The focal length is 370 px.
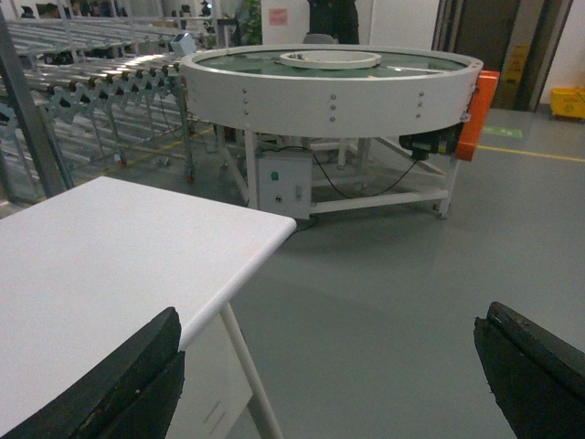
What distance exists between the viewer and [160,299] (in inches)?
18.79

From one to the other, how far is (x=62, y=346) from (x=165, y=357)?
0.412 m

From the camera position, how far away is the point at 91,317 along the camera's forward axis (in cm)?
45.1

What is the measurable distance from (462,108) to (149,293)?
1.719 metres

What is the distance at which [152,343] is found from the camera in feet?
0.268

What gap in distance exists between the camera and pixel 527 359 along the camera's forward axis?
0.272ft

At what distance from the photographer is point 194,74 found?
68.02 inches

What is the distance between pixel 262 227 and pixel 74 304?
293 mm

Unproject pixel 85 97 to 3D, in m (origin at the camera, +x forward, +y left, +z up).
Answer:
(1.816, 1.060, 0.652)

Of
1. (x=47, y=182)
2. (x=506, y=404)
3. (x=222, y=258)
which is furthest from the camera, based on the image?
(x=47, y=182)

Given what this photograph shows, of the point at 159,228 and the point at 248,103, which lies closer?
the point at 159,228

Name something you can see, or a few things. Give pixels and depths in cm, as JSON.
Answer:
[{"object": "white table", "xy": [110, 255], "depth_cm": 56.9}]

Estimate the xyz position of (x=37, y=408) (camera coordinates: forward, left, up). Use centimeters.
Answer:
(35.0, 24.8, -17.0)

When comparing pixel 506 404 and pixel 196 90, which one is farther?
pixel 196 90

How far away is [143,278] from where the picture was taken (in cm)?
51.8

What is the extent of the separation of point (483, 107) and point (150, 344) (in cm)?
202.1

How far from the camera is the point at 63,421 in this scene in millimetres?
62

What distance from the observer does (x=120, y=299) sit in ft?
1.573
